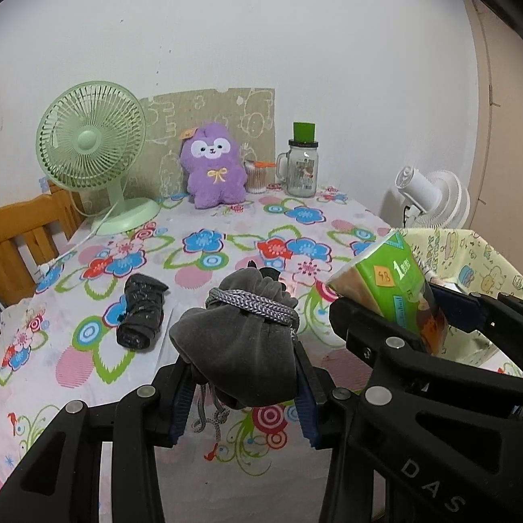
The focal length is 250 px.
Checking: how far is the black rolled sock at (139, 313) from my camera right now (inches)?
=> 9.6 in
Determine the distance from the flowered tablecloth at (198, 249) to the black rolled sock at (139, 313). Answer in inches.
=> 7.0 in
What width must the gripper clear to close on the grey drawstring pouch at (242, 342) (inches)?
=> 1.9 in
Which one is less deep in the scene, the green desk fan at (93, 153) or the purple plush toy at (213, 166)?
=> the green desk fan
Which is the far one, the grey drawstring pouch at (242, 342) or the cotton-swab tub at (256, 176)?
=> the cotton-swab tub
